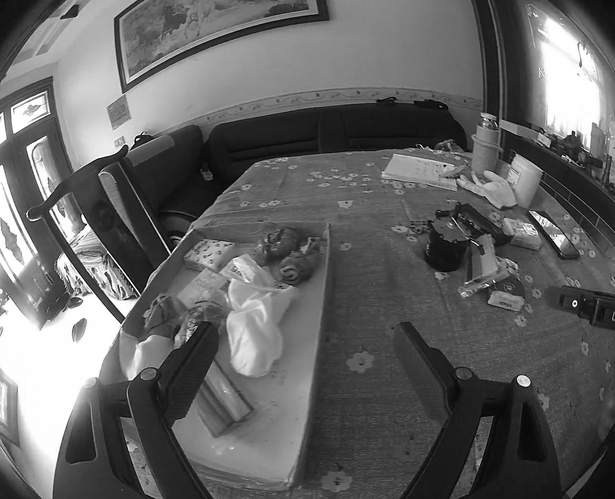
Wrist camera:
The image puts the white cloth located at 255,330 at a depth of 21 cm.
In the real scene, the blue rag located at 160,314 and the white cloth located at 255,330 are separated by 13 cm, point to point.
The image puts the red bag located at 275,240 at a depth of 32 cm.
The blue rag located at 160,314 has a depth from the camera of 23 cm.
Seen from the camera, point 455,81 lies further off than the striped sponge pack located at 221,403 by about 100 cm.
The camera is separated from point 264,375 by 21 cm.
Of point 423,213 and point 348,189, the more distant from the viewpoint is point 348,189.
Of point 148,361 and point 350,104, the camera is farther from point 350,104.
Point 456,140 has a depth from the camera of 127 cm.
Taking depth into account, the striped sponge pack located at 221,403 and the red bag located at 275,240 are 22 cm apart.
